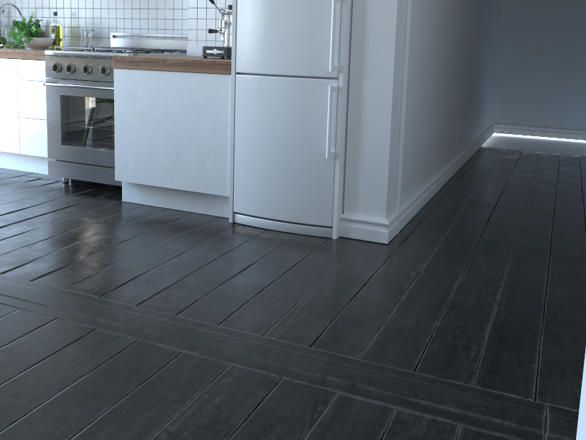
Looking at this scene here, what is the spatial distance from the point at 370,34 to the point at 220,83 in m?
0.85

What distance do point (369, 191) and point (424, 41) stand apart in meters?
1.01

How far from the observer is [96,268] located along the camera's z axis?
2.72 meters

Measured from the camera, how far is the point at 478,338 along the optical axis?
2.21m

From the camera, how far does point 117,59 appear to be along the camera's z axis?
11.5 feet

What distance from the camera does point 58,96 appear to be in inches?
157

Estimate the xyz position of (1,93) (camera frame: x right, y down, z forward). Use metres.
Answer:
(-2.09, -0.90, 4.38)

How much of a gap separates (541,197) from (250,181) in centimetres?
213

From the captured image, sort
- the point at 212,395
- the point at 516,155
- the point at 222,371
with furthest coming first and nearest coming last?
the point at 516,155 > the point at 222,371 > the point at 212,395

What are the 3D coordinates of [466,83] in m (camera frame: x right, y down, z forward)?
(1.46, -1.14, 5.14)

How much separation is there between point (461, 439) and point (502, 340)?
62cm

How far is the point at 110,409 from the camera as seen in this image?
1.74 metres

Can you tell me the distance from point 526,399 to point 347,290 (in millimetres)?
879

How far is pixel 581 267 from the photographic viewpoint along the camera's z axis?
293 centimetres

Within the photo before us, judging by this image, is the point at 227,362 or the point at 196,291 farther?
the point at 196,291

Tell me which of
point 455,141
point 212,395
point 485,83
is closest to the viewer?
point 212,395

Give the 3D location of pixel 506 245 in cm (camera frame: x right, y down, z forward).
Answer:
(109, 12, 322)

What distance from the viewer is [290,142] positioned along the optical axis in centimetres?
316

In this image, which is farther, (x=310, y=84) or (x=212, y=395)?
(x=310, y=84)

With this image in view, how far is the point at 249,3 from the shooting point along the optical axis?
10.1 feet

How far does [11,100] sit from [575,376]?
155 inches

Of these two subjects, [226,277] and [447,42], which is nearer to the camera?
[226,277]

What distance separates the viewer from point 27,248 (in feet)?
9.64
